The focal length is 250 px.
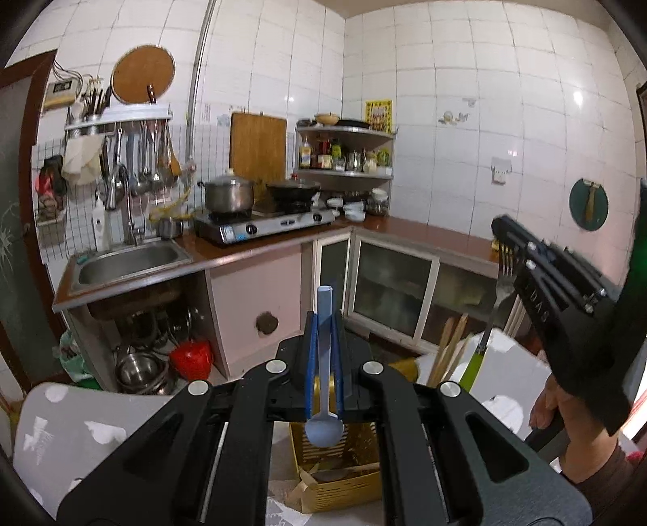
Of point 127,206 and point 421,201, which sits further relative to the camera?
point 421,201

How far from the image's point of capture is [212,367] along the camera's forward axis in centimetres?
108.8

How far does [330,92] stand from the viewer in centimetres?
182.4

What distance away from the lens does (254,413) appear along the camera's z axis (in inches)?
2.38

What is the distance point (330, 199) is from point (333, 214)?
59.8 cm

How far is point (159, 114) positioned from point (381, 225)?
1469 mm

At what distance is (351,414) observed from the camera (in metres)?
0.069

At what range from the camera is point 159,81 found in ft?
2.806

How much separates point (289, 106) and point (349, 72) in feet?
2.589

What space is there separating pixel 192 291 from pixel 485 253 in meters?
1.466

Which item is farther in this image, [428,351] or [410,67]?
[410,67]

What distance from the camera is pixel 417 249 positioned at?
1250 mm

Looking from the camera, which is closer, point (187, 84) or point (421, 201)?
point (187, 84)

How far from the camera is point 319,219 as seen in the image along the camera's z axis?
4.488 ft

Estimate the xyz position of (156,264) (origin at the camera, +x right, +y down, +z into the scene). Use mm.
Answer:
(-638, 23, 804)

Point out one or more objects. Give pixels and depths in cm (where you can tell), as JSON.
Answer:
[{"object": "green-handled fork", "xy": [475, 364], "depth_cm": 16.3}, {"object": "pot", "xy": [231, 194], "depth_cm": 105.6}, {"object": "yellow slotted basket", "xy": [344, 482]}, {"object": "sink", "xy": [130, 259], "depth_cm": 82.0}, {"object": "pale blue spoon", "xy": [324, 429], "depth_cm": 10.0}]

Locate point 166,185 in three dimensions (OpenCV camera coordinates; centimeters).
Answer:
(-81.7, -37.4, 107.7)

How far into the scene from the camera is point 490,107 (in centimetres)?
118.8
